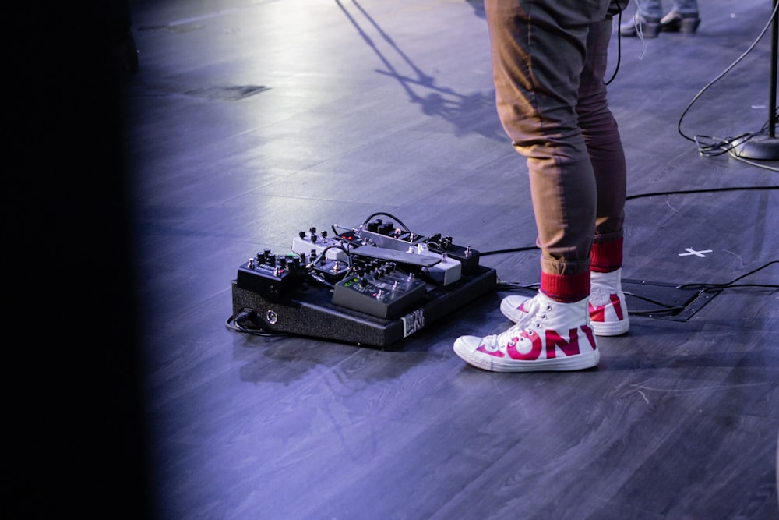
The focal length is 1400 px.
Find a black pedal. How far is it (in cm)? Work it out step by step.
Location: (379, 292)
Endpoints: (333, 293), (424, 292)
Size in the image = sqrt((424 - 333)**2 + (293 - 292)**2) = 91 px
Physical size ~ 19.6 cm
Depth = focal length * physical size / size in the image = 1400 * 19.6 / 91 = 301.5 cm
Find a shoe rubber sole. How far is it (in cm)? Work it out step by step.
Location: (526, 366)
Endpoints: (457, 355), (596, 364)
Size in the image = sqrt((596 - 457)**2 + (364 - 355)**2) = 139 px
Physical size ~ 28.2 cm
Depth = focal length * physical size / size in the image = 1400 * 28.2 / 139 = 284.0 cm
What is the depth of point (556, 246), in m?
2.772
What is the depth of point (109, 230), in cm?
140.2
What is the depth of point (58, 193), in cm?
138.5
